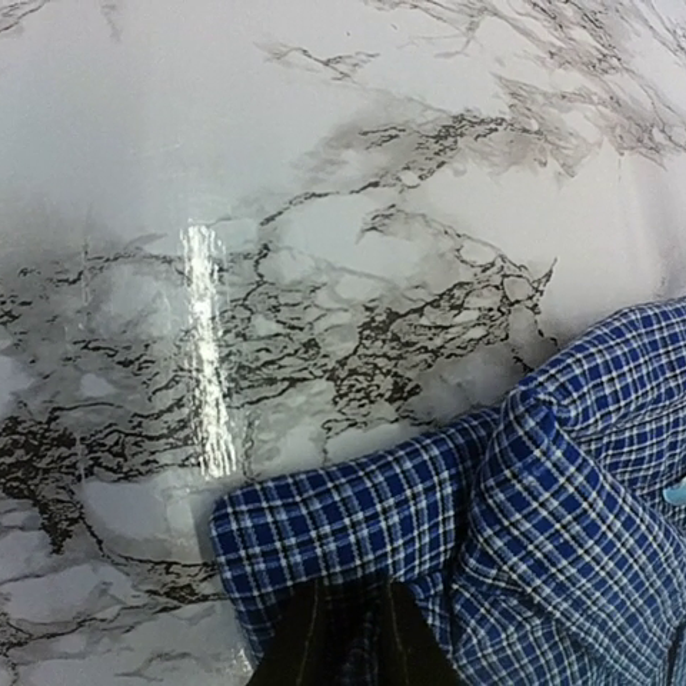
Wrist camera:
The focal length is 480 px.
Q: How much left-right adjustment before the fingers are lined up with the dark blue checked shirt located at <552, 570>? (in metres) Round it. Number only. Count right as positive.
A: 0.05
